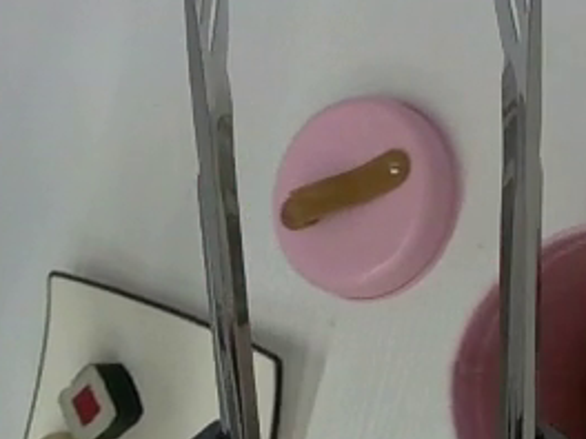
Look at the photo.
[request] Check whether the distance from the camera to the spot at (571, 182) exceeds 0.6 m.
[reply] No.
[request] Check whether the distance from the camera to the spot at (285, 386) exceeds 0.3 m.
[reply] Yes.
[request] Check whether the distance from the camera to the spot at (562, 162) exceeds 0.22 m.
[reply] Yes.
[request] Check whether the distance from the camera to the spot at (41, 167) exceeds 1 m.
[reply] No.
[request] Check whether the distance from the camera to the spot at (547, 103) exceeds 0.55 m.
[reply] No.
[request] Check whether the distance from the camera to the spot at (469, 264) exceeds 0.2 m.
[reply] Yes.
